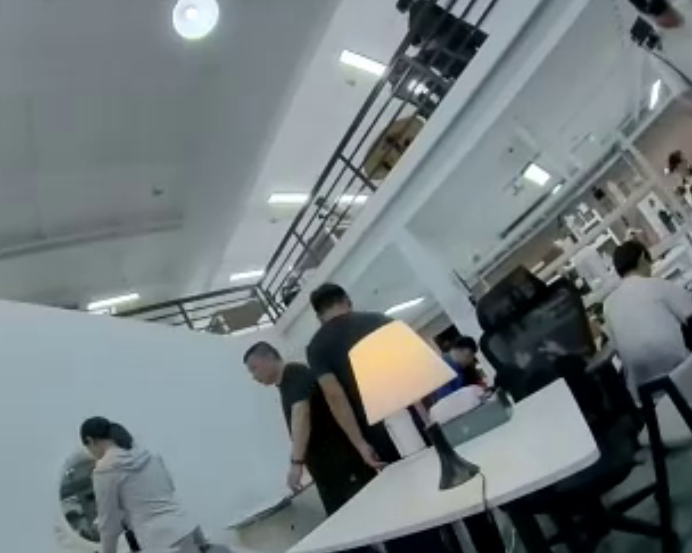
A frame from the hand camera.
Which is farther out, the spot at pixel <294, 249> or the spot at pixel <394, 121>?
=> the spot at pixel <294, 249>
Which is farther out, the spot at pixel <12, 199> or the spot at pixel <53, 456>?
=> the spot at pixel <12, 199>
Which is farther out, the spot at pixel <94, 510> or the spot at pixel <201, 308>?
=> the spot at pixel <201, 308>
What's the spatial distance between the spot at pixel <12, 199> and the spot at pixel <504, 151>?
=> ~6.04 meters
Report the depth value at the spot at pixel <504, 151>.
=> ~3.89 meters
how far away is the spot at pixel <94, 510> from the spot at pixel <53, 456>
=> ~0.46 meters
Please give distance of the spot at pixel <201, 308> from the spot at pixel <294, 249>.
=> ~1.62 meters
